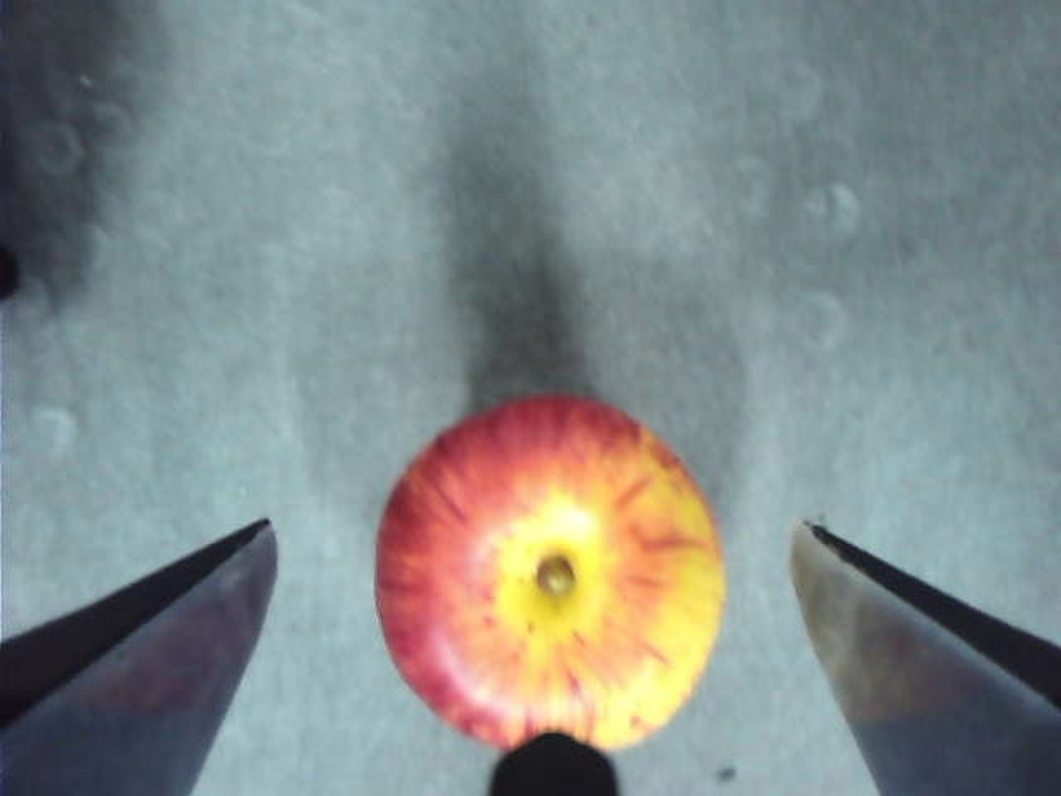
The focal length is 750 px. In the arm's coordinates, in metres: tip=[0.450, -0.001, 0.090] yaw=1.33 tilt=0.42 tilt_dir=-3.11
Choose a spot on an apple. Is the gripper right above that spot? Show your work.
Apple: at (549, 572)
Going straight down, the gripper lands at: (549, 531)
Gap right in the picture ≈ 0.000 m
Gap up in the picture ≈ -0.008 m
Picture right, in the arm's axes = (cos(yaw), sin(yaw)) = (cos(1.33), sin(1.33)) = (0.238, 0.971)
Picture up, in the arm's axes = (-sin(yaw), cos(yaw)) = (-0.971, 0.238)
Move = gap right × picture right + gap up × picture up = 0.000 × (0.238, 0.971) + (-0.008) × (-0.971, 0.238) = (0.008, -0.002) m
Goal = tip + move = (0.450, -0.001) + (0.008, -0.002) = (0.458, -0.003) m
Distance to move = √(0.008² + (-0.002)²) = 0.008 m
Lined up (within 0.02 m)? 0.008 < 0.02, so yes
